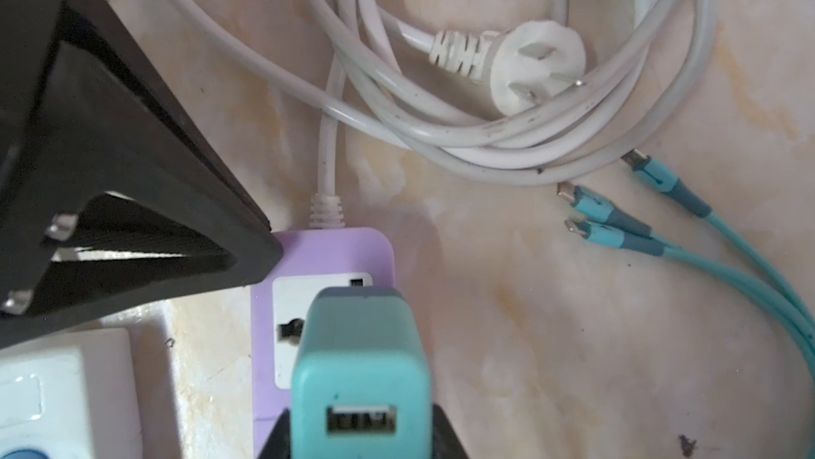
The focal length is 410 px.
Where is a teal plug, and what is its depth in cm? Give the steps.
Location: (362, 420)
Edges: (291, 432), (431, 432)
Span in the image = 431 − 291 = 140 px
Actual span ≈ 2.5 cm
Distance from the camera = focal length × actual span / span in the image = 410 × 2.5 / 140 = 7.3 cm
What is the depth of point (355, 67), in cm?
14.4
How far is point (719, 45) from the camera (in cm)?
17.4
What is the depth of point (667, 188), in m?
0.16
